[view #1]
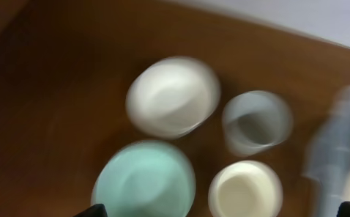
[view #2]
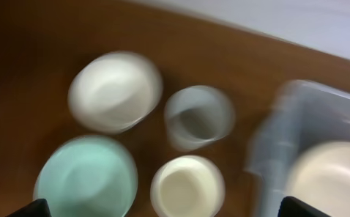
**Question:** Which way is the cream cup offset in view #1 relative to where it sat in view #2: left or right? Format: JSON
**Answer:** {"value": "right"}

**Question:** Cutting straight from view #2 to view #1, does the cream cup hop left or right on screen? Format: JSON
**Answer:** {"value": "right"}

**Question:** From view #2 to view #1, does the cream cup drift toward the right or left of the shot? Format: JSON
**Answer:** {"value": "right"}

